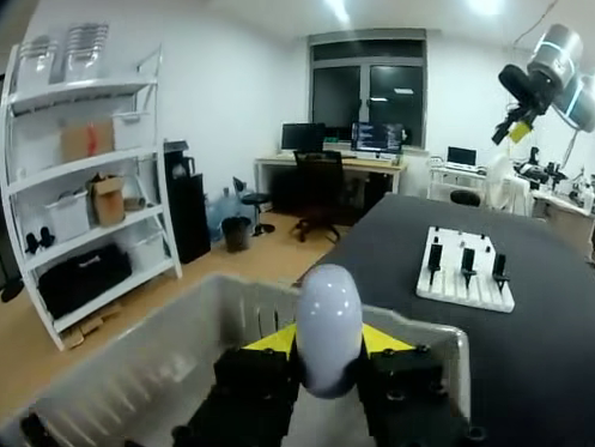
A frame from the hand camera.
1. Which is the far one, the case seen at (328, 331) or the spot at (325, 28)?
spot at (325, 28)
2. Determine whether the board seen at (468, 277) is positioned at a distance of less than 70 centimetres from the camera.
yes
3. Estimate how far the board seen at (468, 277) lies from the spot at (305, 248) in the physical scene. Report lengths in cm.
196
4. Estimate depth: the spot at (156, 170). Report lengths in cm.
185
